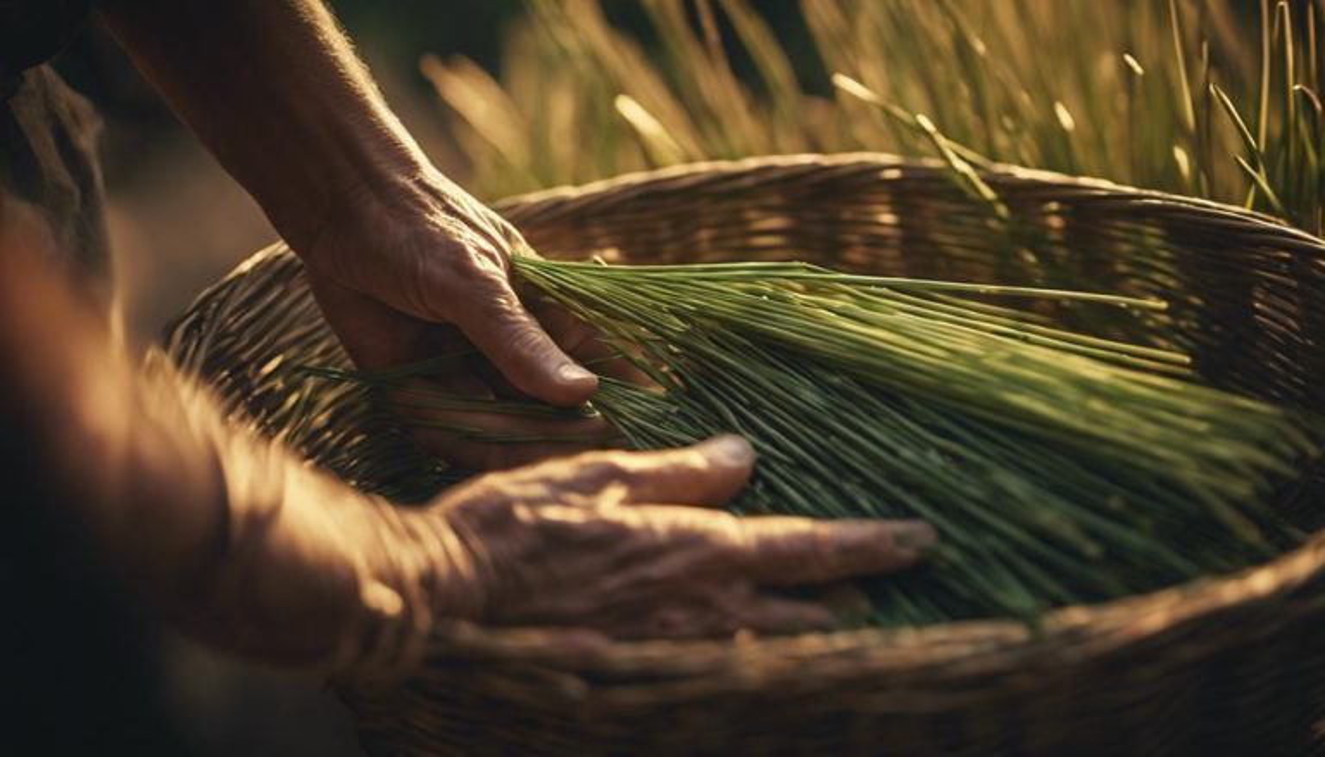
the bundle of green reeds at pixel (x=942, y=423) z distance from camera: 0.819 meters
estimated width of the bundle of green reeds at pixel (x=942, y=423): 0.143 meters
